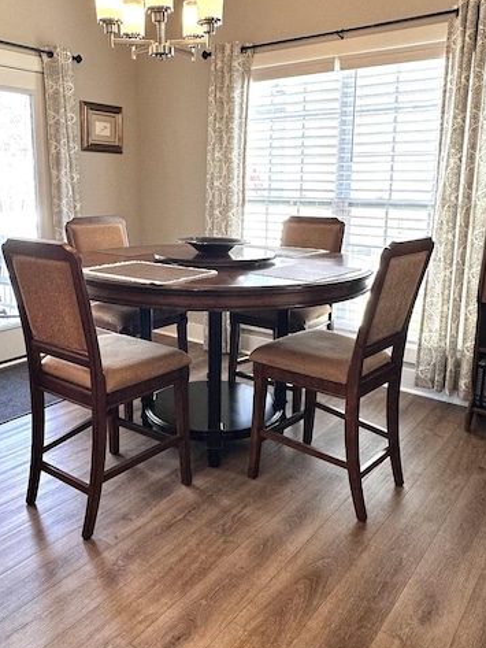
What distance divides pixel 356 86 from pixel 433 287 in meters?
1.33

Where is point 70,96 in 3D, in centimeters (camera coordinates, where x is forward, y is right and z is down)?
(364, -122, -161)

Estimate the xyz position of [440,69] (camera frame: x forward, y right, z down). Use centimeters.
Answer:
(307, 111, -146)

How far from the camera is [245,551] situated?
6.23 feet

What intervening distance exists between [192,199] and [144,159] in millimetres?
602

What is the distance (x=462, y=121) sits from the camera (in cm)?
293

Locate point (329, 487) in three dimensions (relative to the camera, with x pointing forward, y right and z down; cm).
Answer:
(233, 35, 66)

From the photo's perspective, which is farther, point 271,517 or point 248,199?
point 248,199

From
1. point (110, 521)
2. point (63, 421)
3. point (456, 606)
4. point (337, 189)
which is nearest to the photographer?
point (456, 606)

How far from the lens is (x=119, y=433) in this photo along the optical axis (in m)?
2.69

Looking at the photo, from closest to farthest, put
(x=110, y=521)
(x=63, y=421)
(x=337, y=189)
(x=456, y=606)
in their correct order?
1. (x=456, y=606)
2. (x=110, y=521)
3. (x=63, y=421)
4. (x=337, y=189)

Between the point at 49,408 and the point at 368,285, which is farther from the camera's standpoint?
the point at 49,408

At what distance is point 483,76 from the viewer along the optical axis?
2.83 meters

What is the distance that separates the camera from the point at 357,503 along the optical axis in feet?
6.77

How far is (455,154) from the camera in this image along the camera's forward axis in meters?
2.98

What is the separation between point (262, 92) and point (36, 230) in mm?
1880

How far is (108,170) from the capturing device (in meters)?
4.20

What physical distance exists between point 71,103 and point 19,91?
1.17 ft

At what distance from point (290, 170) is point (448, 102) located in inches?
43.0

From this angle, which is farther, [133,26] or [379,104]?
[379,104]

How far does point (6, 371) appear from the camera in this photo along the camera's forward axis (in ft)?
11.7

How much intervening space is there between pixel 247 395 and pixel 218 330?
702mm

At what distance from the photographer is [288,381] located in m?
2.19
